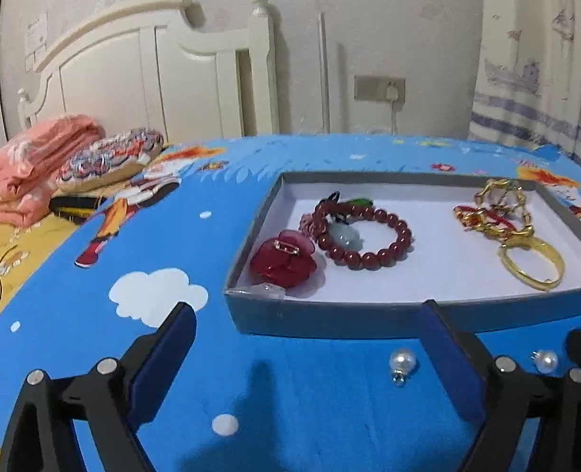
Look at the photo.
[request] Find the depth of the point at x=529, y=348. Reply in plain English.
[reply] Relative to the camera, the point at x=529, y=348 sits at a depth of 12.2 cm.
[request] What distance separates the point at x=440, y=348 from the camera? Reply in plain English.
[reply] The range from the camera to the point at x=440, y=348 is 8.7 cm.
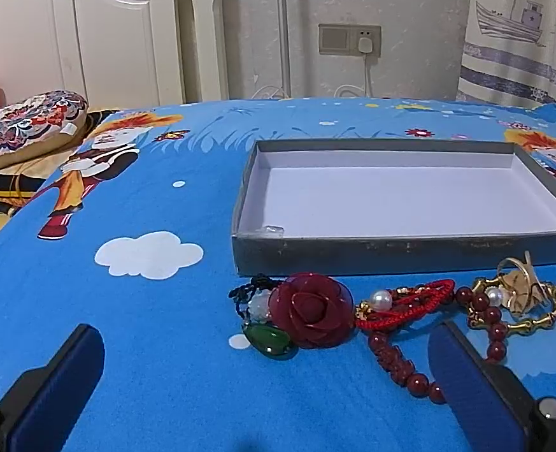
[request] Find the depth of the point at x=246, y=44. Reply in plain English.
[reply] Relative to the camera, the point at x=246, y=44 sits at a depth of 101.7 cm.
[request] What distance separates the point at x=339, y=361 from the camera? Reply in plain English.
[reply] The range from the camera to the point at x=339, y=361 is 20.4 cm.
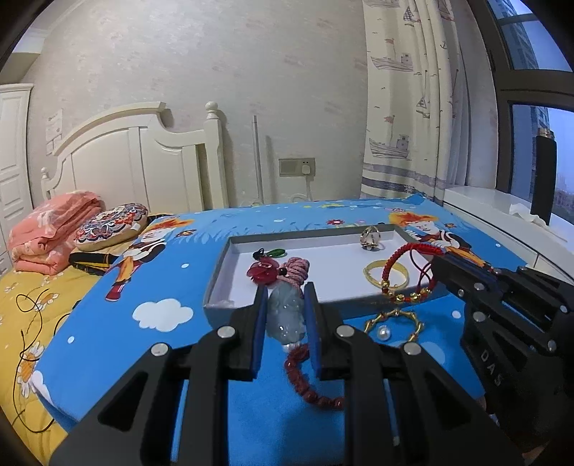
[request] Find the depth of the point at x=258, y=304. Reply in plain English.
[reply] Relative to the camera, the point at x=258, y=304 sits at a depth of 10.1 cm.
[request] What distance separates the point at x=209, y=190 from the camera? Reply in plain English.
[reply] The range from the camera to the point at x=209, y=190 is 101.8 cm.
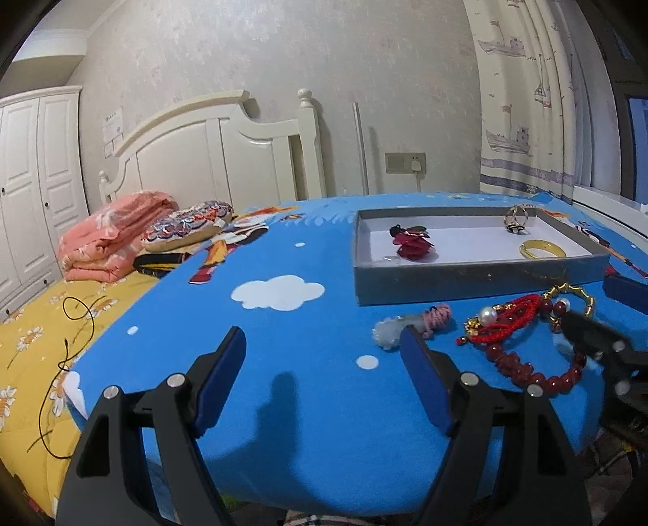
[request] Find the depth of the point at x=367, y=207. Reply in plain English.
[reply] Relative to the camera, the point at x=367, y=207 sits at a depth of 46.8 cm.
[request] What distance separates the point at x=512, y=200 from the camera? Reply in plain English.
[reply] The range from the camera to the point at x=512, y=200 is 45.6 cm.
